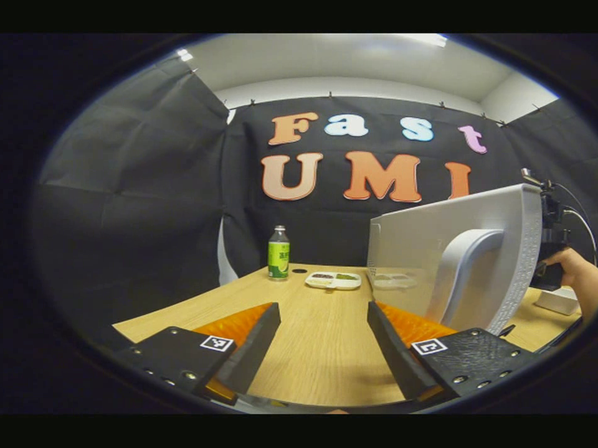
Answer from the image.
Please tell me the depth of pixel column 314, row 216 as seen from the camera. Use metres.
The camera sees pixel column 314, row 216 at a depth of 0.962 metres.
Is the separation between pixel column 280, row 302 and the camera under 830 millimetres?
yes
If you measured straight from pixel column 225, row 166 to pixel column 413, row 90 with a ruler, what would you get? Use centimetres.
Pixel column 225, row 166 and pixel column 413, row 90 sit about 137.7 centimetres from each other.
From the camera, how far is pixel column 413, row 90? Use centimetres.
From the viewpoint of this photo, pixel column 413, row 90 is 88.0 centimetres away.
